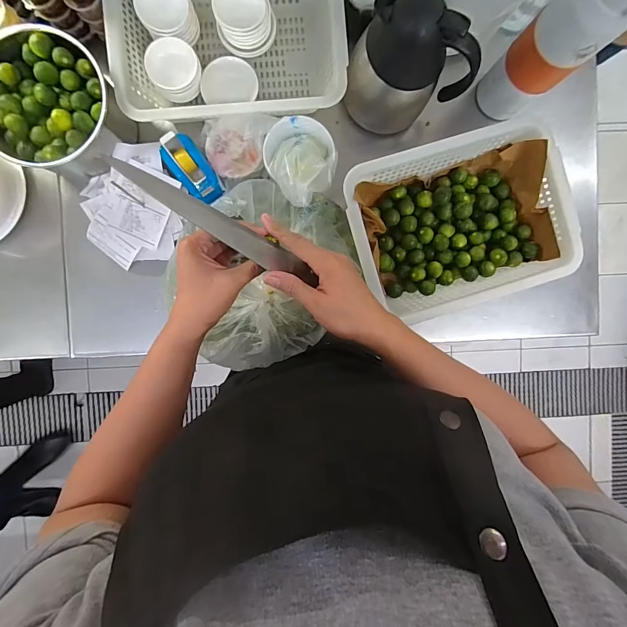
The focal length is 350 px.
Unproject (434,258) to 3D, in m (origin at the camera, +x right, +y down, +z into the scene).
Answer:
(0.194, -0.091, 0.560)

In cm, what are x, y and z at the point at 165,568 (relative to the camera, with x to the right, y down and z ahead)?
(-8.0, 13.7, 20.0)

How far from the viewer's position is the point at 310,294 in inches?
14.12

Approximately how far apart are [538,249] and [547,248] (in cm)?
1.4

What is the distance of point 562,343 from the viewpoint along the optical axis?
4.928ft

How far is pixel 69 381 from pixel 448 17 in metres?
1.736

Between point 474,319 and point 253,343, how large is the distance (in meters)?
0.373

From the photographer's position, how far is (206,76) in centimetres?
51.4

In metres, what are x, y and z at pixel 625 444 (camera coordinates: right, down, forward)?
(1.371, 0.565, 1.570)

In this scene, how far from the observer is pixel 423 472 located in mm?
235

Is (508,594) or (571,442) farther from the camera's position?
(571,442)

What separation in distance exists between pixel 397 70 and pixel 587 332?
1.775ft

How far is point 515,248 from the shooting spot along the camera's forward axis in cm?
54.4

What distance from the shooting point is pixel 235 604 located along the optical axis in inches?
7.33

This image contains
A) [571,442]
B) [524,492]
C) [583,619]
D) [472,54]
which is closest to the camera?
[583,619]

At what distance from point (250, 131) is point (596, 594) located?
22.17 inches

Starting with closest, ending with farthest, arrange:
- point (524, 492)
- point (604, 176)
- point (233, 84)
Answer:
point (524, 492) → point (233, 84) → point (604, 176)

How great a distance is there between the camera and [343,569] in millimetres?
194

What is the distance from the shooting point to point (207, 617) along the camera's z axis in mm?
181

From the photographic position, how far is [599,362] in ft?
4.993

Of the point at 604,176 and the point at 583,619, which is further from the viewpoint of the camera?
the point at 604,176

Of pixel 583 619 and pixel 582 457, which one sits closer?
pixel 583 619

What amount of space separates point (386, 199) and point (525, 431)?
0.377m
